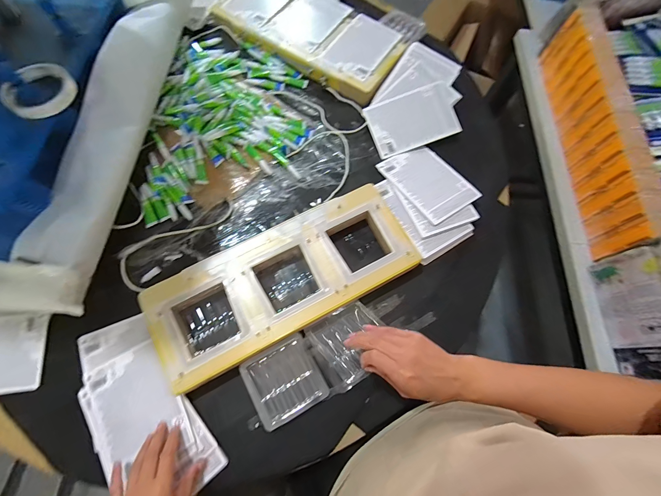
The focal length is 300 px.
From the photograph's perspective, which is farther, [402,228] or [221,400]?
[402,228]

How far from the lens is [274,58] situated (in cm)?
67.6

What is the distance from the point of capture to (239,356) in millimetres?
454

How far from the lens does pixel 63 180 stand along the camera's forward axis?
46.2 cm

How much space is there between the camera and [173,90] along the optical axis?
63.2cm

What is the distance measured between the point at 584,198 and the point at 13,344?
0.994 m

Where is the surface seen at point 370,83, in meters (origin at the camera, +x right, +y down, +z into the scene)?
(0.082, -0.340, 0.629)

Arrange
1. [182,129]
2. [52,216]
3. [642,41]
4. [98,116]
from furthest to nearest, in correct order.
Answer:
[642,41]
[182,129]
[98,116]
[52,216]

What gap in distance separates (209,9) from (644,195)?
93.2cm

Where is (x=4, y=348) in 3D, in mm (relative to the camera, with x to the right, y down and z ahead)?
(-494, 152, 462)

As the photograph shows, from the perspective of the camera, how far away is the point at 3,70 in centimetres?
41.1

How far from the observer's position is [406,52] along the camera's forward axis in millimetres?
647

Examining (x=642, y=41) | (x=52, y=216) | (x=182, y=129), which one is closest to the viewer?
(x=52, y=216)

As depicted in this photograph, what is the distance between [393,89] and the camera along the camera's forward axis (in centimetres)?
63.3

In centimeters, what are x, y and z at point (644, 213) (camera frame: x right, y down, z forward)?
(47.5, -5.2, 46.1)

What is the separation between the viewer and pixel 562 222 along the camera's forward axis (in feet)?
1.933

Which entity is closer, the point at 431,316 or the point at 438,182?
the point at 431,316

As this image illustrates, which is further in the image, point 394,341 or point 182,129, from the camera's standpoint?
point 182,129

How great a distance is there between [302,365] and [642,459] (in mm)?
372

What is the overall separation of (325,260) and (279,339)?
0.142 m

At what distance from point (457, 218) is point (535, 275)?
3.164 ft

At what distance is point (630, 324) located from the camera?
474mm

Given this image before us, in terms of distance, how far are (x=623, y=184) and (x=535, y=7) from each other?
1.850 feet
